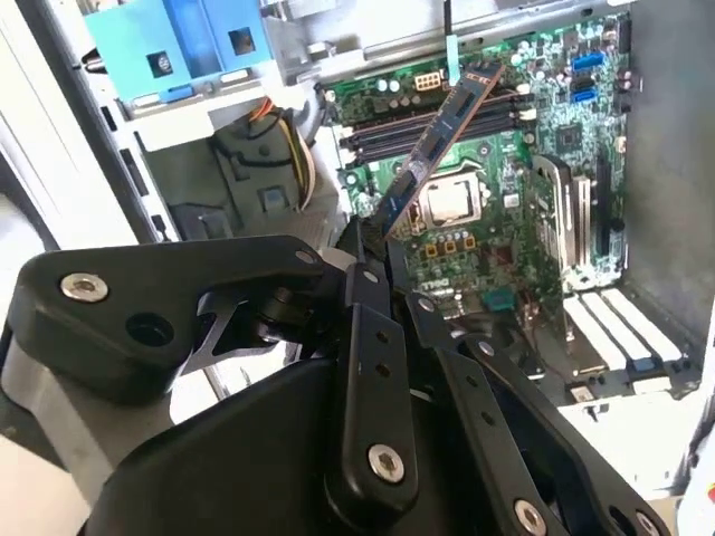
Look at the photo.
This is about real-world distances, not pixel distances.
> What's the distance between the spot at pixel (x=364, y=116) and the spot at pixel (x=667, y=76)?
221 mm
> What's the distance between the spot at pixel (x=84, y=124) and the spot at pixel (x=683, y=261)?
415 mm
> What's the distance between the spot at pixel (x=483, y=158) and the spot at pixel (x=524, y=442)?
328 mm
> In this picture, how far from the camera is the spot at pixel (x=373, y=115)?
368 mm
